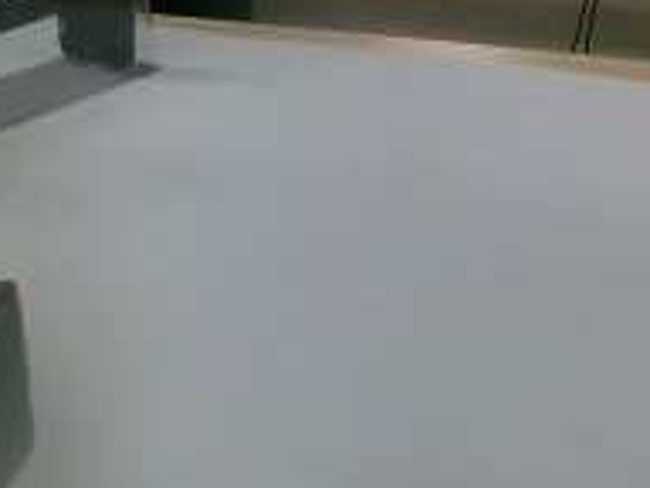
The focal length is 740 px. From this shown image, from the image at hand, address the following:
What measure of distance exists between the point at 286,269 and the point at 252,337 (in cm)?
4.2

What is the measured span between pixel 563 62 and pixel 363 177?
0.816 feet

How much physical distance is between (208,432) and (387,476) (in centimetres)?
5.3

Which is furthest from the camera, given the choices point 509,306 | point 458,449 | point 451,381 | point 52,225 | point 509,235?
point 52,225

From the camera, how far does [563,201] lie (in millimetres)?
304

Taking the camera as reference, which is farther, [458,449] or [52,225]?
[52,225]

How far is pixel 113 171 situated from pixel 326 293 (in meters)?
0.163

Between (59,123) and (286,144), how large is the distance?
0.491ft

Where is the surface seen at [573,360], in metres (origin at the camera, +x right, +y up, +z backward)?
(0.074, -0.035, -0.220)

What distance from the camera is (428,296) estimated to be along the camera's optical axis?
0.834ft

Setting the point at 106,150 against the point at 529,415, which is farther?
the point at 106,150

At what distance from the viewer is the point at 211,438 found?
20.4cm

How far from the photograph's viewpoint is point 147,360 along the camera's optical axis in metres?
0.236

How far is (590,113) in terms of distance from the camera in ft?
1.247

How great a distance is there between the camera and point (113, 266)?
0.290m

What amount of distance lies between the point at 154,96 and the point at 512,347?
0.316 metres

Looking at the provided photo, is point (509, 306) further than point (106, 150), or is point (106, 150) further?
point (106, 150)

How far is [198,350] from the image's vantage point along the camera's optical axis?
0.784ft

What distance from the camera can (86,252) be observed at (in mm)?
300

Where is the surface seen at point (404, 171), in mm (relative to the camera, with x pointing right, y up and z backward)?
(37, 34, -342)

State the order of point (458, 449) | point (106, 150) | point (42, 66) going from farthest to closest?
1. point (42, 66)
2. point (106, 150)
3. point (458, 449)

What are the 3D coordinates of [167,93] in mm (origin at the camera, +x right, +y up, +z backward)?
(-100, 95, -468)

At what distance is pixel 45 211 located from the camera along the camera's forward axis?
33.6 centimetres
